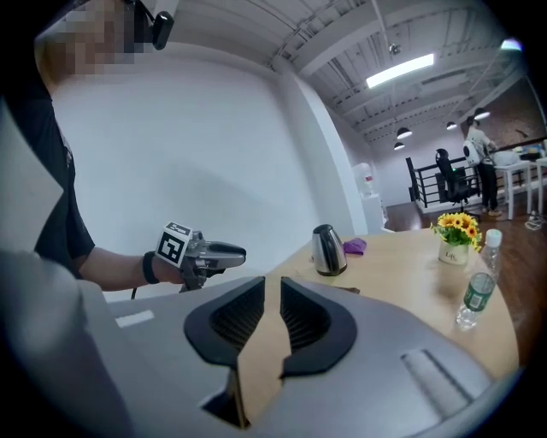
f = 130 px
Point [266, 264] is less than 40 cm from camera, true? no
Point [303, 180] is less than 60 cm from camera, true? no
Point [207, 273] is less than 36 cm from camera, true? yes
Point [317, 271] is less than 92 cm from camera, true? yes
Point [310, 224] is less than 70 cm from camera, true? no
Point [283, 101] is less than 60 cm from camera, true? no
